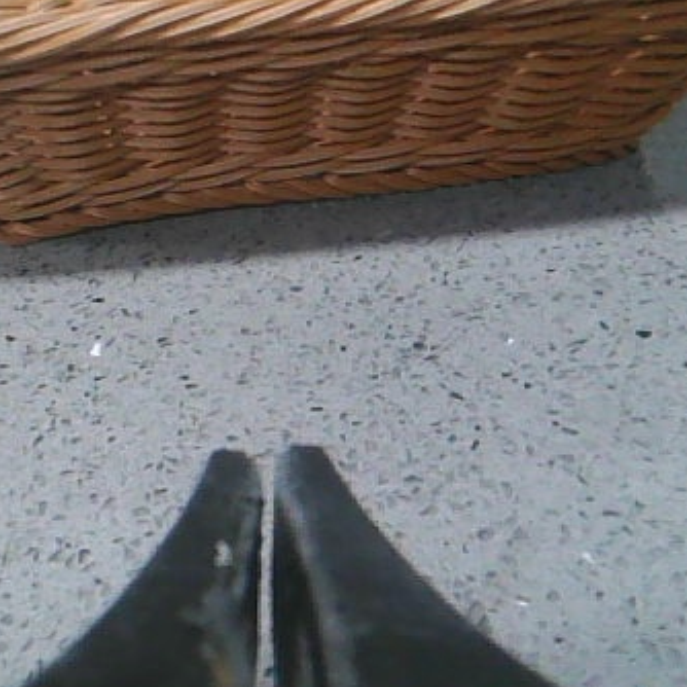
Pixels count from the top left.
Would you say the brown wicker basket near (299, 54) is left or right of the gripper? Pretty sure it's right.
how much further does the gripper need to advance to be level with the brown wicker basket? About 11.3 cm along the axis.
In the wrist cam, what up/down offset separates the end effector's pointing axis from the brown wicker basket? I'd say 4.3 cm up.
